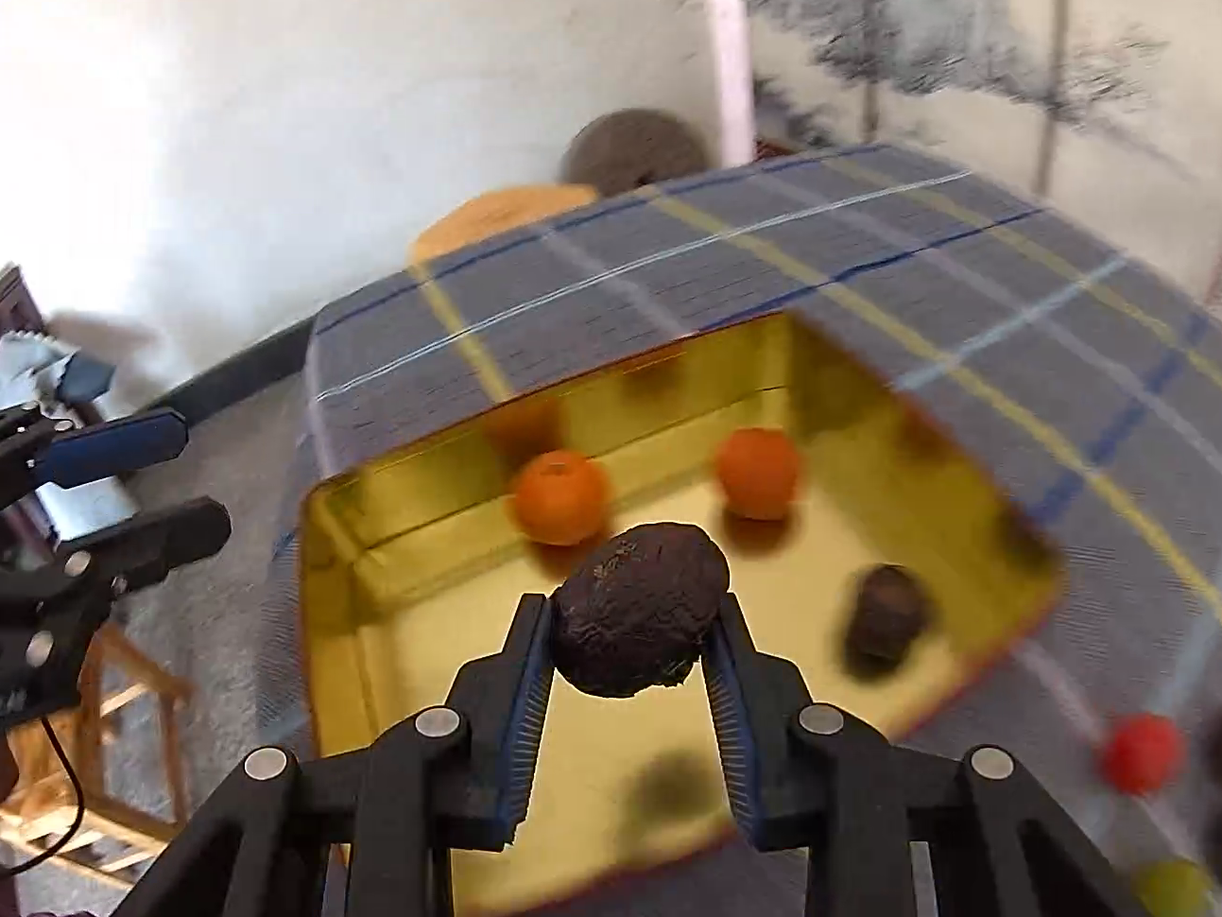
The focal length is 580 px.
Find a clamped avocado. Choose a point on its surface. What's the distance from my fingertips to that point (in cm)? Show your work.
Where the fingertips would meet: at (633, 624), depth ≈ 12.9 cm
Clamped avocado: at (639, 610), depth ≈ 10.4 cm
Ahead = object depth - fingertip depth = 10.4 - 12.9 = -2.5 cm
Right of the fingertips ≈ 0.1 cm
Down from the fingertips ≈ -1.0 cm
Total distance = √(ahead² + right² + down²) = √((-2.5)² + 0.1² + (-1.0)²) = 2.7 cm
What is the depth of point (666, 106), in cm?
154.1
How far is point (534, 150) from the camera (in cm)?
148.9
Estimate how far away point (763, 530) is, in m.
0.23
